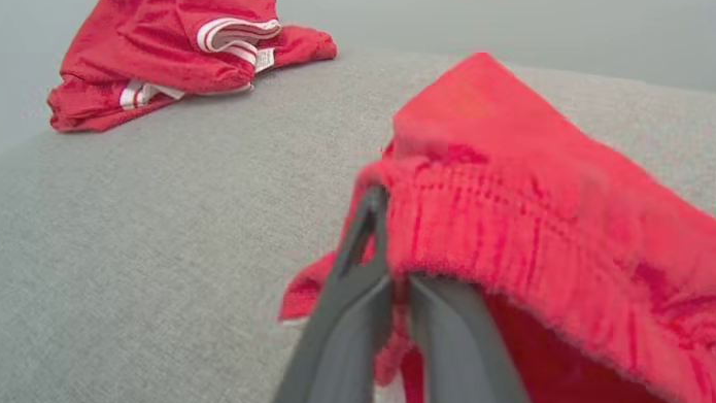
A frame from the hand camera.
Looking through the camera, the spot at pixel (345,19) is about 94.1 cm away.
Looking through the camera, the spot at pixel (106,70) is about 45.4 cm away.
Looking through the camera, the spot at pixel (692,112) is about 32.8 cm away.
